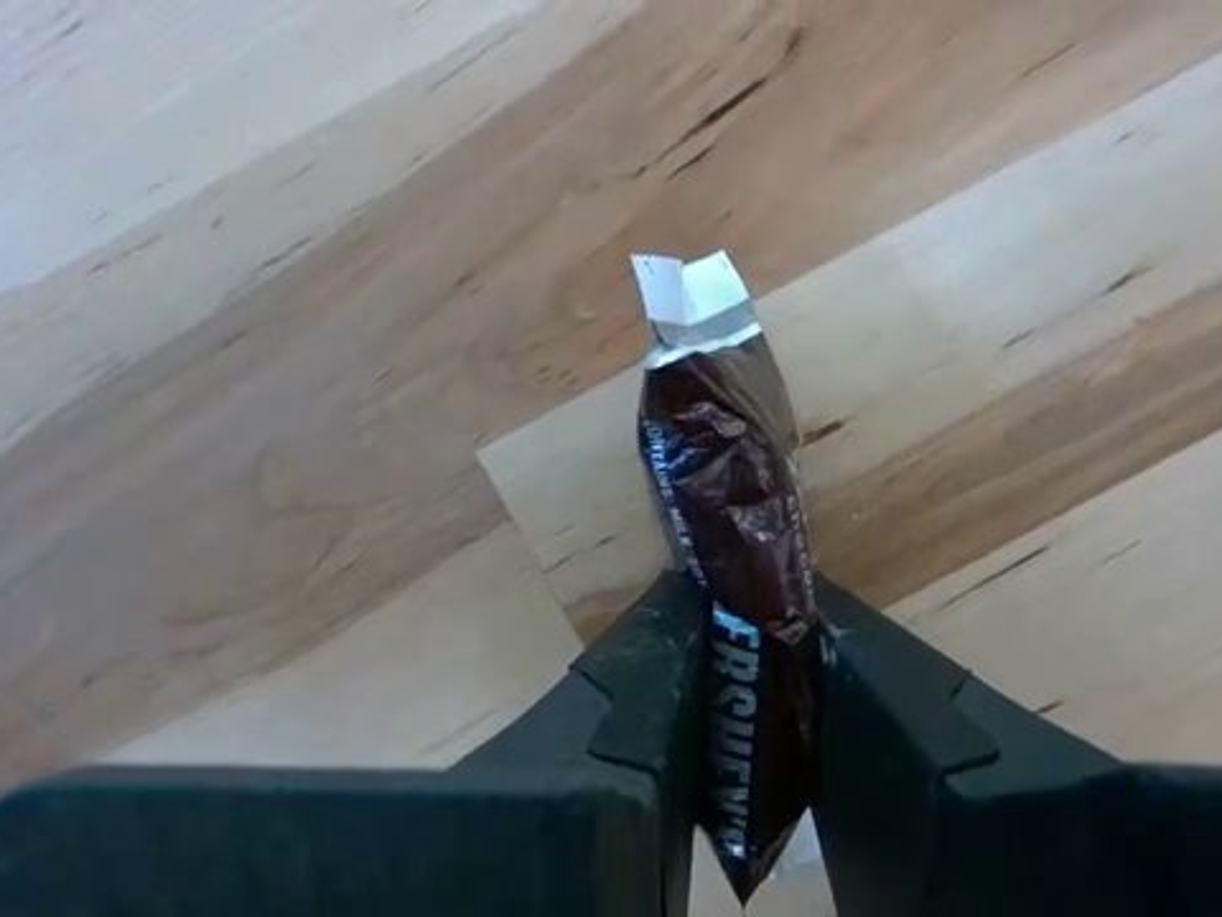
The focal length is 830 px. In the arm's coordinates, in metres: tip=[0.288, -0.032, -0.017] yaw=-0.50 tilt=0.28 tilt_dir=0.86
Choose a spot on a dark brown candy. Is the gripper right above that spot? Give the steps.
Dark brown candy: pixel (724, 485)
Going straight down, the gripper lands at: (759, 609)
Offset right in the image ≈ -0.008 m
Offset up in the image ≈ 0.019 m
Image right, in the arm's axes = (cos(yaw), sin(yaw)) = (cos(-0.50), sin(-0.50)) = (0.878, -0.479)
Image up, in the arm's axes = (-sin(yaw), cos(yaw)) = (0.479, 0.878)
Move = offset right · image right + offset up · image up = -0.008 · (0.878, -0.479) + 0.019 · (0.479, 0.878) = (0.002, 0.021) m
Target = tip + move = (0.288, -0.032) + (0.002, 0.021) = (0.290, -0.011) m
Distance to move = √(0.002² + 0.021²) = 0.021 m
Lined up (within 0.02 m)? 0.021 ≥ 0.02, so no
